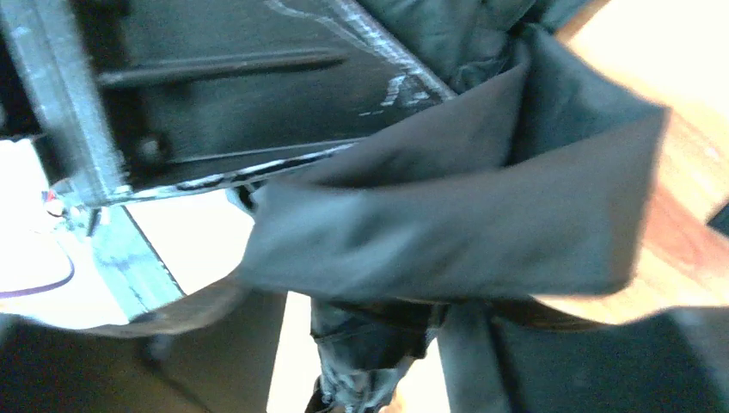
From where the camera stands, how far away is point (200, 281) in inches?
10.57

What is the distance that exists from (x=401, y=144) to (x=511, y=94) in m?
0.039

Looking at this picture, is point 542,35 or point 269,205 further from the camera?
point 542,35

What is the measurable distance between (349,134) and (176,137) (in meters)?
0.039

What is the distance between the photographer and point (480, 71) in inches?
4.05

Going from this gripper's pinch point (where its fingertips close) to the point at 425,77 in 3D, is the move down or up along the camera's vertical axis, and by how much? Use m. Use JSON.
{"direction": "up", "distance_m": 0.050}

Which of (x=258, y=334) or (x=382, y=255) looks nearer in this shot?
(x=382, y=255)

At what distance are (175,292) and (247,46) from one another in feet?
0.888

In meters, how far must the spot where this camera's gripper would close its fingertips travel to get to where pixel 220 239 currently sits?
0.122

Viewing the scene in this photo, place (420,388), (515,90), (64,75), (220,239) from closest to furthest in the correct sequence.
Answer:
(64,75) < (515,90) < (420,388) < (220,239)

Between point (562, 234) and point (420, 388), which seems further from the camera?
point (420, 388)

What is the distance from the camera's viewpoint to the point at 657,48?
0.315 ft

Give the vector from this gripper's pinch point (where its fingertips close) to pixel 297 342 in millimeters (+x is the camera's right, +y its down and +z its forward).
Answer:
(-33, 66, 73)

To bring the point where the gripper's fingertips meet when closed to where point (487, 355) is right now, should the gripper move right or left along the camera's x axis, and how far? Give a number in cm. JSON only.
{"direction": "right", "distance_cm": 3.4}

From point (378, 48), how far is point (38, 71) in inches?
2.56

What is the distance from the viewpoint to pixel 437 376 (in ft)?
0.553

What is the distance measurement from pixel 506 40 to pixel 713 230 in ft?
0.253

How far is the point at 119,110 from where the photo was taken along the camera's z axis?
0.215 ft

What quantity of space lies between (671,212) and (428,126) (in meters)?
0.080

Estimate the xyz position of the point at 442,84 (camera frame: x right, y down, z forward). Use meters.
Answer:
(0.021, -0.031, 0.096)

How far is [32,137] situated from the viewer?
6.4cm

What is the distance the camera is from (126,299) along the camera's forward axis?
348 mm

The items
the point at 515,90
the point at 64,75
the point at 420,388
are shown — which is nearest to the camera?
the point at 64,75

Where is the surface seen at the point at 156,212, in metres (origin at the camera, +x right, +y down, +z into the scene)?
(-0.155, 0.006, 0.277)

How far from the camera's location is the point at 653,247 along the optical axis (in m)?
0.109

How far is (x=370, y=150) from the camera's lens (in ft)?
0.248

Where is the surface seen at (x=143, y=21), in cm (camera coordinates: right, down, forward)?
(-3.9, -3.3, 6.6)
